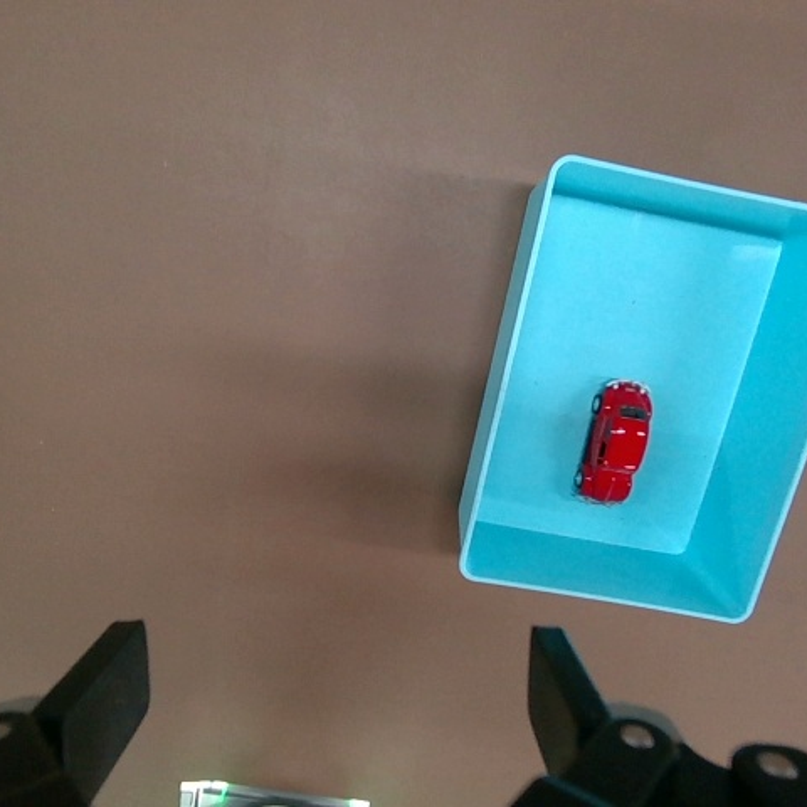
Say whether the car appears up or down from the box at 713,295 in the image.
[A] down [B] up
A
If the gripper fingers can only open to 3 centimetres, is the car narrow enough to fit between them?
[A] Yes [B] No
B
